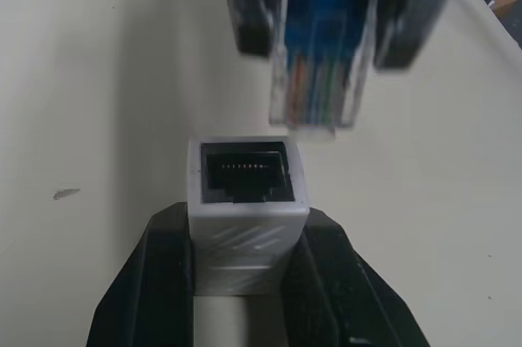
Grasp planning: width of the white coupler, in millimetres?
20 mm
